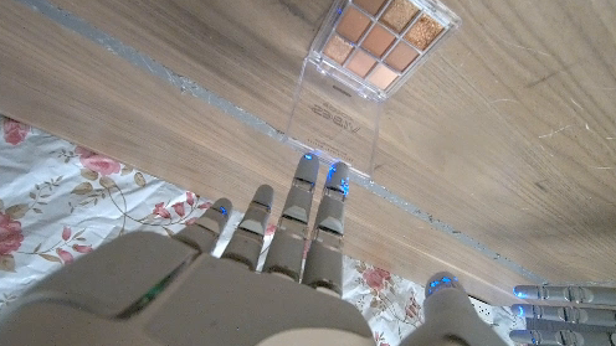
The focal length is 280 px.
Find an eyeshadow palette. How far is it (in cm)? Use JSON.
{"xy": [389, 24], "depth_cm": 17.2}
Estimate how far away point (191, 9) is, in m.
0.19
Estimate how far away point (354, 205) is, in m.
0.41
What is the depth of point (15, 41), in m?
0.26
